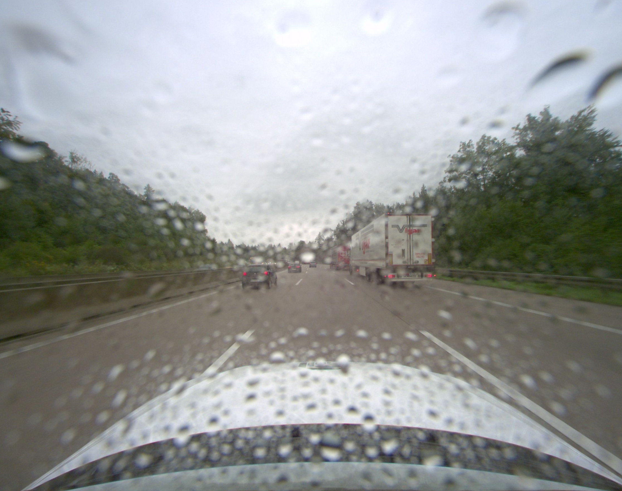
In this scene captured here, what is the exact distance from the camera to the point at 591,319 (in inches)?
245

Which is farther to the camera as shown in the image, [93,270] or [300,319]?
[93,270]

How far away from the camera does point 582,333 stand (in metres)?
5.12

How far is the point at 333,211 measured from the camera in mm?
41307

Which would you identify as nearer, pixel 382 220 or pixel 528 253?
pixel 382 220

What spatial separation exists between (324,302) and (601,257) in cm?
1518

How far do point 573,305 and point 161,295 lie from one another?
1486cm

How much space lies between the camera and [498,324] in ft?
19.9

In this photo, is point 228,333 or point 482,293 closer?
point 228,333

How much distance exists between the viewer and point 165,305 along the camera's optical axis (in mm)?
10178

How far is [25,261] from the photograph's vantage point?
28868mm

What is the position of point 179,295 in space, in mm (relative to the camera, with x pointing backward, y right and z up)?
(-12608, -6071, -2311)

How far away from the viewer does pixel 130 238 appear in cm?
6440

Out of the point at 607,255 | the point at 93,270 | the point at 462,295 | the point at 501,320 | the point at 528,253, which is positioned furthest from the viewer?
the point at 93,270

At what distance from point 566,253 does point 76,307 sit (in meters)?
21.8

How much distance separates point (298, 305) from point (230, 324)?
3.04 metres

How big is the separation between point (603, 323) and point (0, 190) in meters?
62.0

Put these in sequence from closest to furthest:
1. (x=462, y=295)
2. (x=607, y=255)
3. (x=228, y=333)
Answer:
1. (x=228, y=333)
2. (x=462, y=295)
3. (x=607, y=255)

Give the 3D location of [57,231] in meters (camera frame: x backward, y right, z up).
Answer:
(-51.74, -47.03, 2.57)

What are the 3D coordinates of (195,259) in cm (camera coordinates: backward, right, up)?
(-7023, -2949, -367)

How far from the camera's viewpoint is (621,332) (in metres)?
5.16

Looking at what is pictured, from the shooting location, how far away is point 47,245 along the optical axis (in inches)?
1666

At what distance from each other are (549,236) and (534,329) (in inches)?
867
